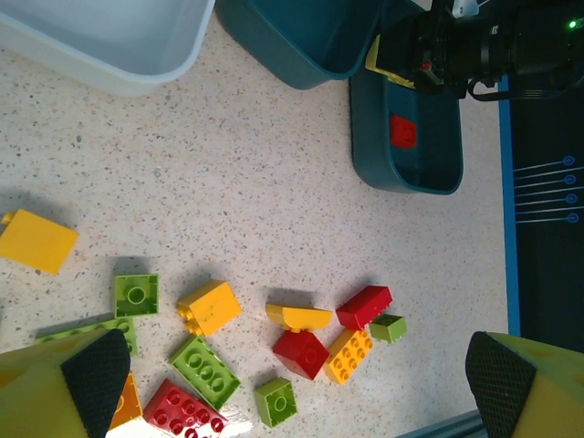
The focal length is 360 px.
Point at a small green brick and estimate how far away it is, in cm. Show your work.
Pixel: (275, 397)
Edge pixels: (268, 383), (284, 420)
Apparent size = sqrt((284 - 268)**2 + (420 - 383)**2) = 40 px
True size ~ 3.7 cm
Depth = focal length * true size / apparent size = 360 * 3.7 / 40 = 33.3 cm
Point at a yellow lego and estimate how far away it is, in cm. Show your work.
Pixel: (33, 241)
Edge pixels: (25, 264), (43, 219)
Apparent size = sqrt((43 - 25)**2 + (264 - 219)**2) = 48 px
True size ~ 3.1 cm
Depth = focal length * true size / apparent size = 360 * 3.1 / 48 = 23.2 cm
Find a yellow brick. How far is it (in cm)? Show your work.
Pixel: (353, 344)
Edge pixels: (328, 376), (363, 330)
Apparent size = sqrt((363 - 328)**2 + (376 - 330)**2) = 58 px
True size ~ 6.3 cm
Depth = focal length * true size / apparent size = 360 * 6.3 / 58 = 39.1 cm
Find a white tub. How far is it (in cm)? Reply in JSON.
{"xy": [122, 47], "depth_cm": 30.0}
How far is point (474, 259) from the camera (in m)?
0.603
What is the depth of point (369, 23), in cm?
39.6
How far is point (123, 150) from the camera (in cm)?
29.6
